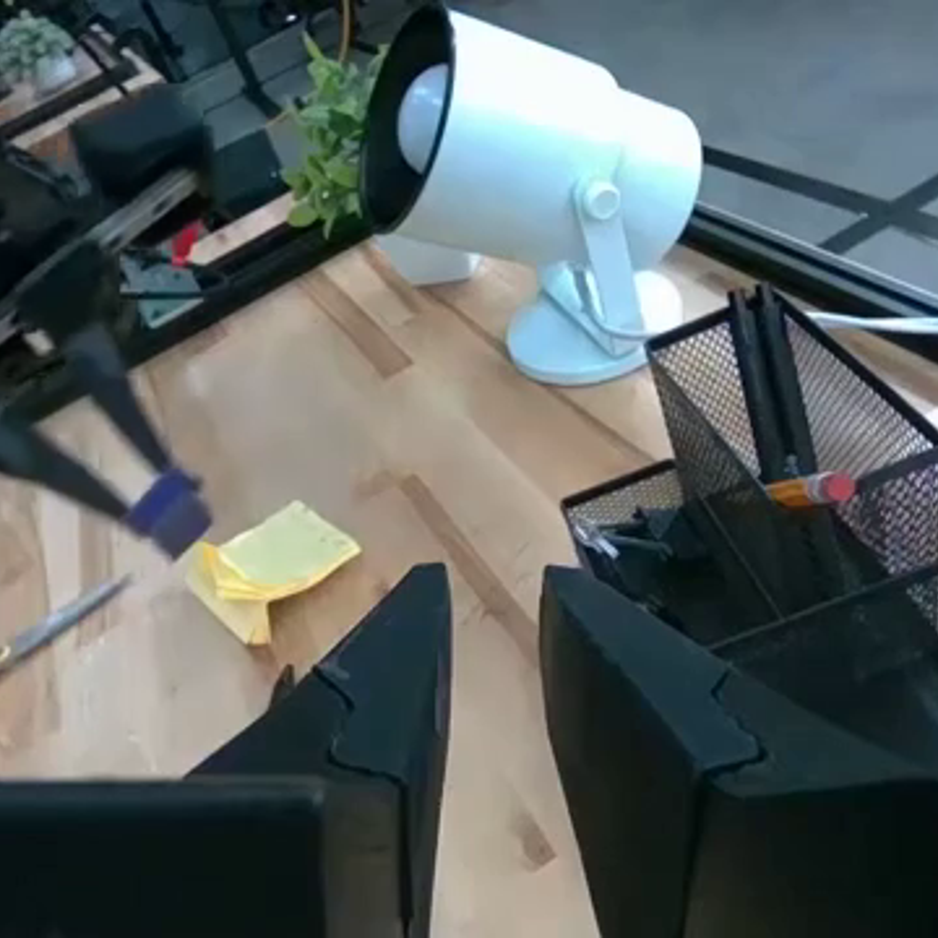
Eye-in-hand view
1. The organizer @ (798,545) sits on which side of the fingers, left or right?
right
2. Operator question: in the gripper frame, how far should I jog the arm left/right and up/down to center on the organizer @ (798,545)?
4.1 inches to the right; 2.4 inches down
